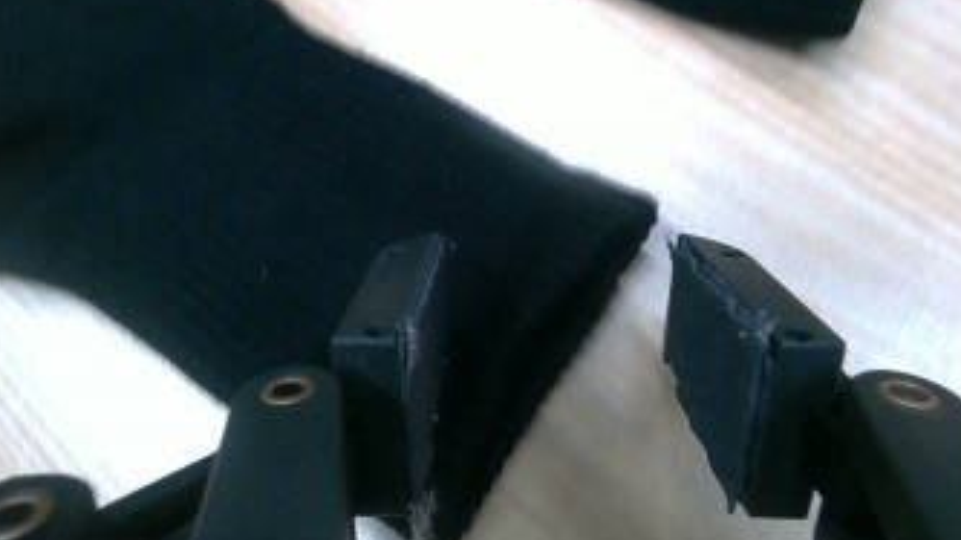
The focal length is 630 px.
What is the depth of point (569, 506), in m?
0.10
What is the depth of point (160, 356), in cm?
11.9
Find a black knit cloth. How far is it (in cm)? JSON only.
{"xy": [154, 154], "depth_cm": 12.0}
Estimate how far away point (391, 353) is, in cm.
7.0
